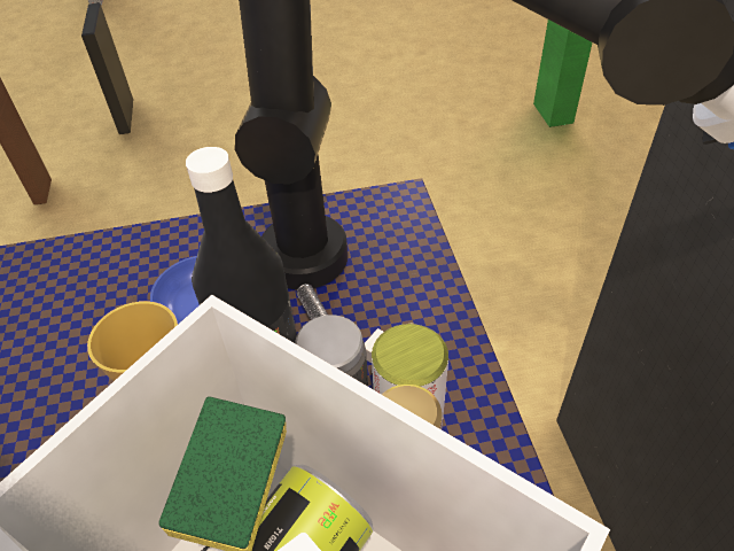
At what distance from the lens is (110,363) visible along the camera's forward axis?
65.4 centimetres

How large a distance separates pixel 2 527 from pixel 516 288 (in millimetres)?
1583

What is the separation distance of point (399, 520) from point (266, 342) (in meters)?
0.19

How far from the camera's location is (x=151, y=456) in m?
0.48

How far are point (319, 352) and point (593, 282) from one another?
56.49 inches

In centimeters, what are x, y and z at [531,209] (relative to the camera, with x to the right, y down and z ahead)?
(52.2, -20.9, 204.9)

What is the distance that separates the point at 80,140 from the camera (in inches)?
94.80

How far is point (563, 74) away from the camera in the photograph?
218.8 cm

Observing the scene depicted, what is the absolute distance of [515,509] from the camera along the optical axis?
1.241 feet

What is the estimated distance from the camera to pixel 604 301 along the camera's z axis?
118.9cm

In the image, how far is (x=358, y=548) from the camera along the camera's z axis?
0.44 metres

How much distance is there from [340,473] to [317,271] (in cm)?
27.8

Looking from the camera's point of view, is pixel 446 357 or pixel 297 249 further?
pixel 297 249

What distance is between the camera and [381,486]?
1.594ft

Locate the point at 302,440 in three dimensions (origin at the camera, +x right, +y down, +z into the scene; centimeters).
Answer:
(-5.3, 13.5, 52.8)

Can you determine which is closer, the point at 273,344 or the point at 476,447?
the point at 273,344
